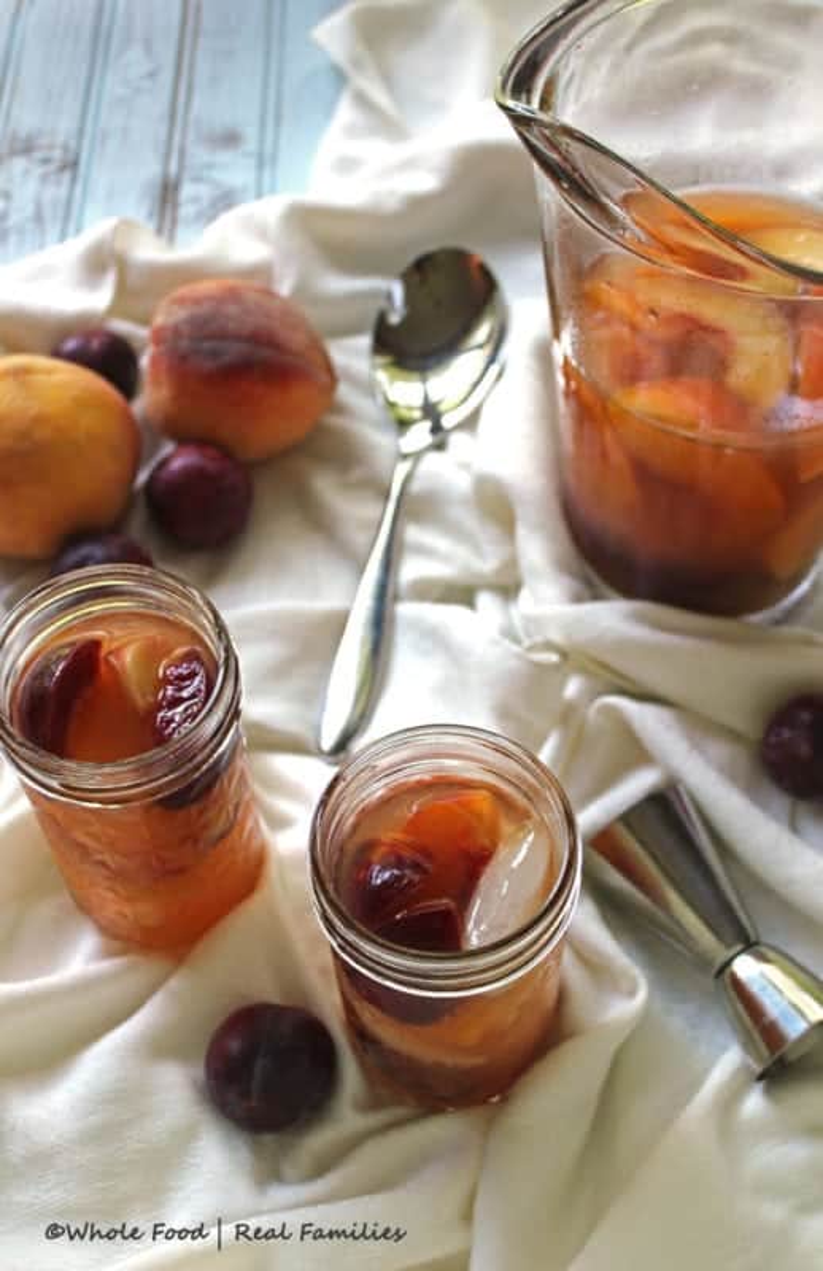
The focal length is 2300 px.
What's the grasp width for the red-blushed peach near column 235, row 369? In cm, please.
6.6 centimetres.
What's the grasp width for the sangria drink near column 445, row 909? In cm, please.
6.9 centimetres.
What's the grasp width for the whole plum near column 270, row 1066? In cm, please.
3.9 centimetres.
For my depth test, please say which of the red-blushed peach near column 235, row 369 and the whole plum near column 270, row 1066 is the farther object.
The red-blushed peach.
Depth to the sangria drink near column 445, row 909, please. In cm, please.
62.3 centimetres.
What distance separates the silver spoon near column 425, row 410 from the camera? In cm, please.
81.9 centimetres.
